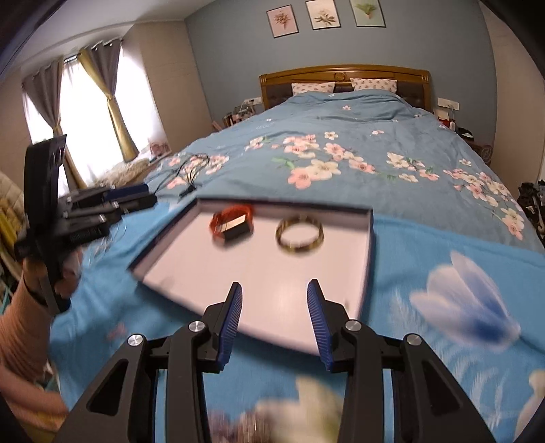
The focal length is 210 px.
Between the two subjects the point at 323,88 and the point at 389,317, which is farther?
the point at 323,88

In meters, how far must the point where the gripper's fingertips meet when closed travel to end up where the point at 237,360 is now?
0.094

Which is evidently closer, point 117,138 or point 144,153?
point 117,138

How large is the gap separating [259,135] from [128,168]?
1.737 m

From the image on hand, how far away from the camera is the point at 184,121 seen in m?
2.223

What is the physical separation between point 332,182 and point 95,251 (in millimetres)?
602

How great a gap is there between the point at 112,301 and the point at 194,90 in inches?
116.07

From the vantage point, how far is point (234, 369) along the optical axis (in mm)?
161

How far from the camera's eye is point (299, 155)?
1.950 ft

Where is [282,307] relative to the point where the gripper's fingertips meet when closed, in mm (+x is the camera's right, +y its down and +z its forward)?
(8, 36, 74)

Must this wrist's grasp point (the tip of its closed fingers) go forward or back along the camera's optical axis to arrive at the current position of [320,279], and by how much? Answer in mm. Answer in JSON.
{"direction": "forward", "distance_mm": 91}

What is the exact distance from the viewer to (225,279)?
24.6 centimetres

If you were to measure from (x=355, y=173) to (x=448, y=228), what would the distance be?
283 millimetres

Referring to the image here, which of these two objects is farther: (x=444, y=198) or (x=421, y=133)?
(x=421, y=133)

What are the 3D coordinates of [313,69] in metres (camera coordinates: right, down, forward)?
(0.405, -1.693, 1.598)

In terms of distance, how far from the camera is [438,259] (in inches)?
7.63

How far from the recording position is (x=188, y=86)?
6.788 ft

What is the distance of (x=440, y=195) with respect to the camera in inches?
16.08

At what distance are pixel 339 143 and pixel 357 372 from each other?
32.48 inches

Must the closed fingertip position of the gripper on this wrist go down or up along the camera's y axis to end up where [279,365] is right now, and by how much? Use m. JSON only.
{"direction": "down", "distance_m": 0.077}

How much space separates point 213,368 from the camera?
2.50 inches

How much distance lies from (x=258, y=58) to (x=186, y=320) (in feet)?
8.617

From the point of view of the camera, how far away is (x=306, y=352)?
0.463 feet

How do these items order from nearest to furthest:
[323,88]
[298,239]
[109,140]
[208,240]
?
1. [298,239]
2. [208,240]
3. [323,88]
4. [109,140]

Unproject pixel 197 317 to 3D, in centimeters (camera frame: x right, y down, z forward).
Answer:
(-8.5, 9.0, 21.1)

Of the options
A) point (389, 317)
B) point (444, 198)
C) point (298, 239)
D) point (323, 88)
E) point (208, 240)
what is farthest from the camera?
point (323, 88)

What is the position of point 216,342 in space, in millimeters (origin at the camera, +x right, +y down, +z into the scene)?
(-22, 41, 71)
